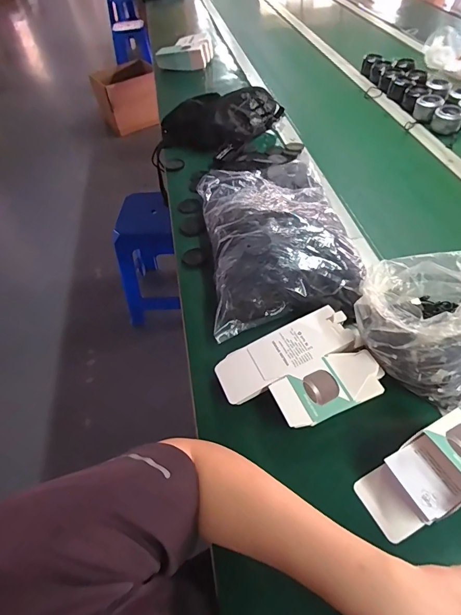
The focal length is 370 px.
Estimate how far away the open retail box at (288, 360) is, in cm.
54.4
